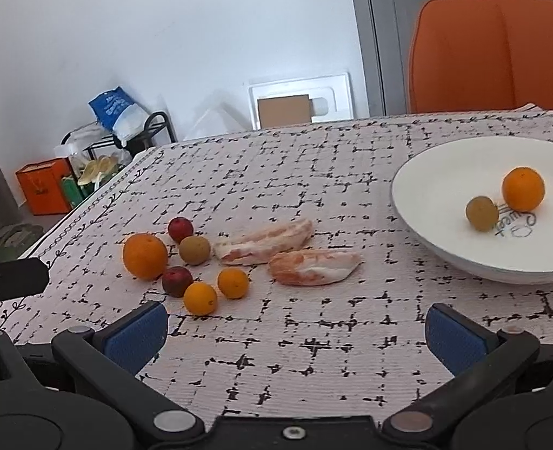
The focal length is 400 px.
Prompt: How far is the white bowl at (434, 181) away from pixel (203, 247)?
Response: 0.211 meters

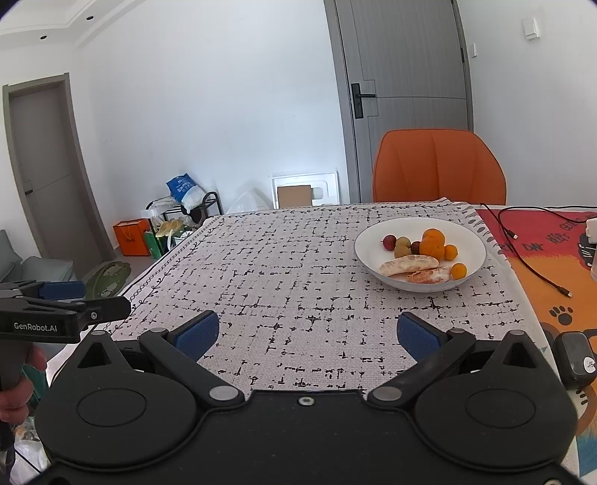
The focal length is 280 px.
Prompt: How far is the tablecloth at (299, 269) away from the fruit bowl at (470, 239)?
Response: 0.285 meters

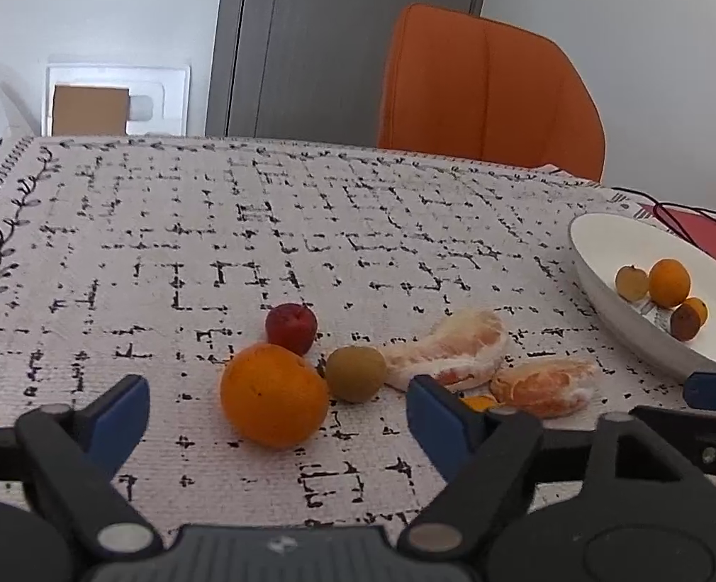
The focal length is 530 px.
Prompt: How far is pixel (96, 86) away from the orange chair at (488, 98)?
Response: 1.194 meters

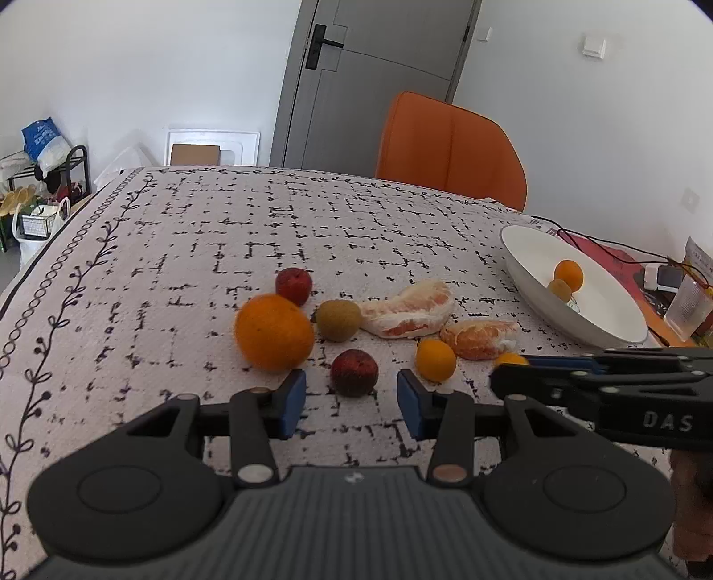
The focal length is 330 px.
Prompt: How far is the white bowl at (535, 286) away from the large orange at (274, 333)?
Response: 0.220 meters

